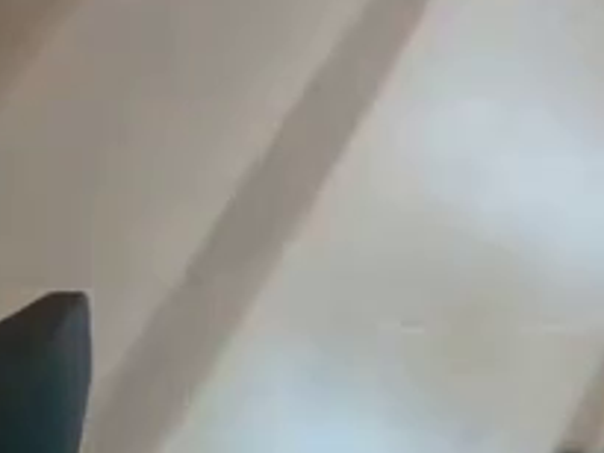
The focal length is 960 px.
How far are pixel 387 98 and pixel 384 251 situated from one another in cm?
3.2

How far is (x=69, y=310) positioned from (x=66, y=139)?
0.190ft

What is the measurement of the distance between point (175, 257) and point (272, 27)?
0.147ft

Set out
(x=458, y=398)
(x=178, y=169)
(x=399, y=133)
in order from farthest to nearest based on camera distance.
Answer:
(x=458, y=398), (x=399, y=133), (x=178, y=169)

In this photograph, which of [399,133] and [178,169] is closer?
[178,169]

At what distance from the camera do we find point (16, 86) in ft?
0.475

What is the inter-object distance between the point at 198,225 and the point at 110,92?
2.9cm

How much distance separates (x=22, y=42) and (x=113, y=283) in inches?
1.70

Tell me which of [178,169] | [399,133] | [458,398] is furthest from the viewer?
[458,398]

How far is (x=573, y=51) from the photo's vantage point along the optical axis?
222 millimetres

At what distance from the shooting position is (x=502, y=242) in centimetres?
22.0

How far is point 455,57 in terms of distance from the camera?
0.200 m

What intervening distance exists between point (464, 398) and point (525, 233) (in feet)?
0.134

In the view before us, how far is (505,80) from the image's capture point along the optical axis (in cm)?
21.0

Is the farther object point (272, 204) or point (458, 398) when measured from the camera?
point (458, 398)

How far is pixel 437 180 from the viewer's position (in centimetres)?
20.4

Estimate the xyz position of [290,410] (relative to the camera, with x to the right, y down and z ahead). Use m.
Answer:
(-0.003, 0.036, 0.191)

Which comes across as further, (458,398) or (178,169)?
(458,398)

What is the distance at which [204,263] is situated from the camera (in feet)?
0.565

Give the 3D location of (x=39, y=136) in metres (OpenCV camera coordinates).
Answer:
(-0.041, -0.014, 0.149)

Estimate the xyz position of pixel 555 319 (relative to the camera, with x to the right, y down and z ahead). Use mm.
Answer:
(62, 23, 238)

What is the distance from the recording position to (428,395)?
8.46 inches

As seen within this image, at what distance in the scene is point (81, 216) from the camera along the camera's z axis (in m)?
0.156
